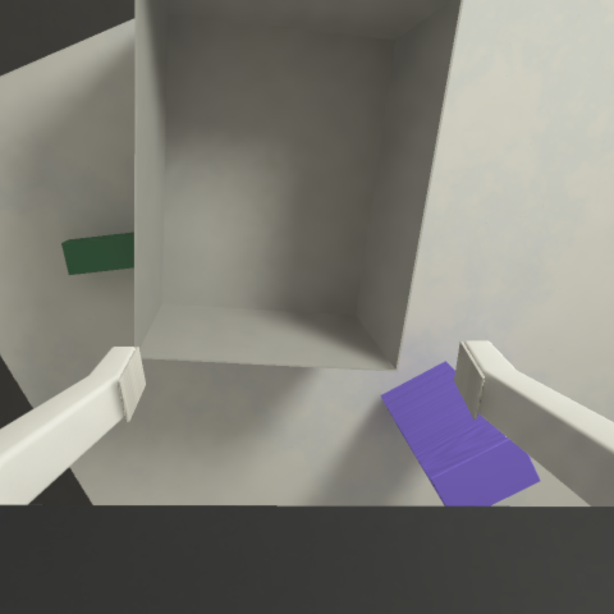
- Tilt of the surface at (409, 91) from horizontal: 90 deg
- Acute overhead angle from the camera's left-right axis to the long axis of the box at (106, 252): 5 deg
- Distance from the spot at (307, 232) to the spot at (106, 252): 20.9 cm
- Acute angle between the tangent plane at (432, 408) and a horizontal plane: 90 deg
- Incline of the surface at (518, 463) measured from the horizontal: 0 deg
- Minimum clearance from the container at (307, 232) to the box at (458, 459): 10.5 cm
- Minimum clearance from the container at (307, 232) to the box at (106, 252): 1.3 cm
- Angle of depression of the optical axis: 71 deg
